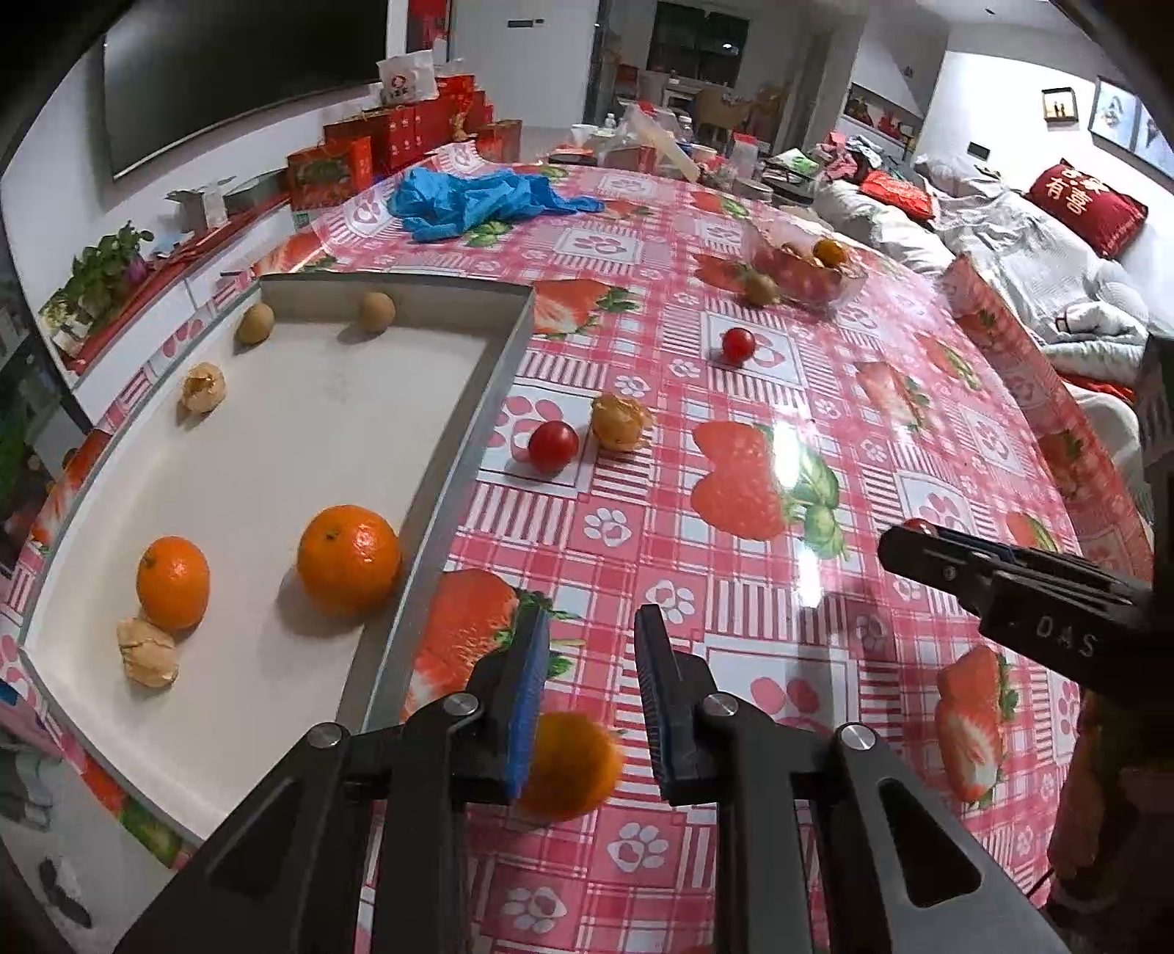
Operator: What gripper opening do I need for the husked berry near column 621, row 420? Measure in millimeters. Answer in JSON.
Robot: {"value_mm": 25}
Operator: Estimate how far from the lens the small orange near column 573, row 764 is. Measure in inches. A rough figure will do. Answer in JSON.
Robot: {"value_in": 4}
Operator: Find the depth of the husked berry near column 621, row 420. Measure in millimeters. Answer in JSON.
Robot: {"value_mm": 196}
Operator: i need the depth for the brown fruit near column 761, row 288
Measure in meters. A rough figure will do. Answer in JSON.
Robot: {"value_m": 0.31}
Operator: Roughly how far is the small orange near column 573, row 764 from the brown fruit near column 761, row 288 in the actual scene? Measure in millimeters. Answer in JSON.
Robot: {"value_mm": 347}
